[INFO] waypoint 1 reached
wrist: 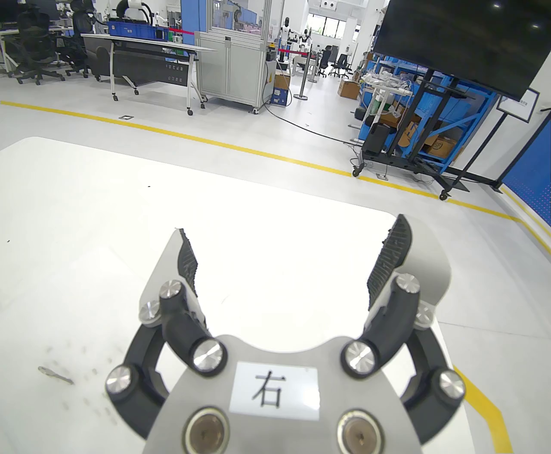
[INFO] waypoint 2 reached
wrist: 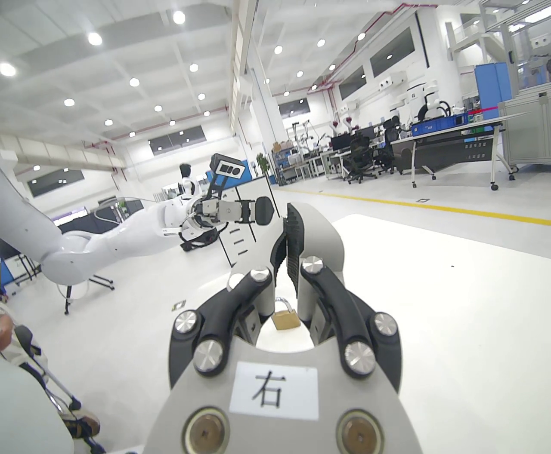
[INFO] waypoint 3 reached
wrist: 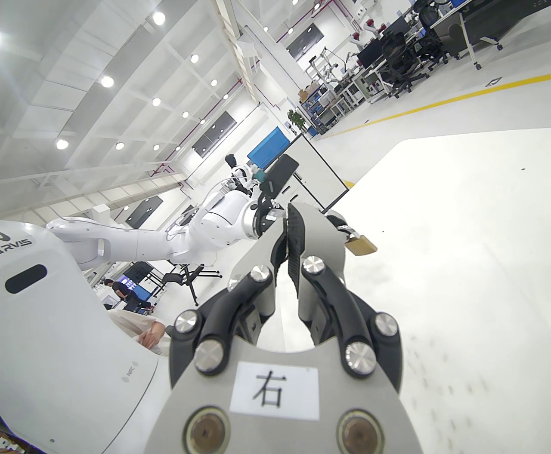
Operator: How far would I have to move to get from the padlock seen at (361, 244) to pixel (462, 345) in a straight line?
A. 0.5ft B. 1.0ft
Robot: A.
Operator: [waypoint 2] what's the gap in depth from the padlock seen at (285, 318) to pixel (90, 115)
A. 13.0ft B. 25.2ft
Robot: A.
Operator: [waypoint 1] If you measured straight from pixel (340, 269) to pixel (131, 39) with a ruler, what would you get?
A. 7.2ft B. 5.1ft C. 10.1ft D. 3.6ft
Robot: C.
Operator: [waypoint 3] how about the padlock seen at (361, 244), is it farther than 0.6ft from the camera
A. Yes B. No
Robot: A.
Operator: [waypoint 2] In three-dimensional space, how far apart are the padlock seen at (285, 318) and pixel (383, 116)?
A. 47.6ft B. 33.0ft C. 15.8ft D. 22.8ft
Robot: D.
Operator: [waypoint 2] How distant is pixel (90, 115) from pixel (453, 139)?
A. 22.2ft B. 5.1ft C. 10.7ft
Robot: A.
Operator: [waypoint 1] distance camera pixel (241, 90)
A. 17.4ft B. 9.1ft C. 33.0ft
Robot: B.
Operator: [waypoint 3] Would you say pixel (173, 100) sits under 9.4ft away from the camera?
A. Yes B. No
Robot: B.
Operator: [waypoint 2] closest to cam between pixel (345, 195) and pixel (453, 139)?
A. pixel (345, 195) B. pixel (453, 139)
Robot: B.
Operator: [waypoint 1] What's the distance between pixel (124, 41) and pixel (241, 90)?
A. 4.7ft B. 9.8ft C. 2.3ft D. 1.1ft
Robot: A.
